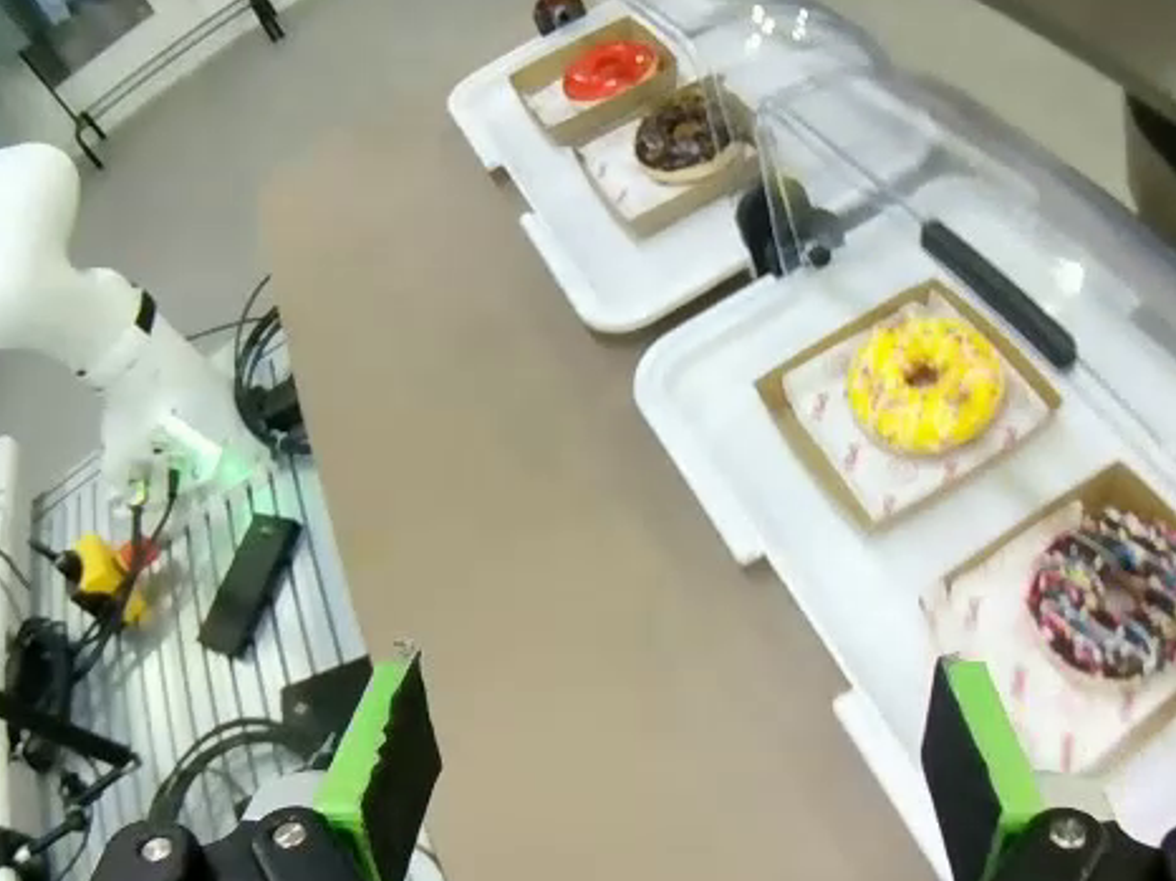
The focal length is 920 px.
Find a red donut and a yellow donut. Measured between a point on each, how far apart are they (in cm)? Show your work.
Red donut: pixel (617, 66), depth ~ 81.8 cm
Yellow donut: pixel (924, 377), depth ~ 54.7 cm
Offset across the image ~ 36.7 cm
Depth offset = 81.8 - 54.7 = 27.1 cm
Straight-line distance = sqrt(offset across the image**2 + depth offset**2) = sqrt(36.7**2 + 27.1**2) = 45.6 cm
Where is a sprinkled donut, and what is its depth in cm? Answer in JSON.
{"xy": [1116, 591], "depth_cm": 41.2}
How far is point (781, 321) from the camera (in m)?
0.615
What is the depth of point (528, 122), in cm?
85.0
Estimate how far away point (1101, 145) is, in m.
1.794
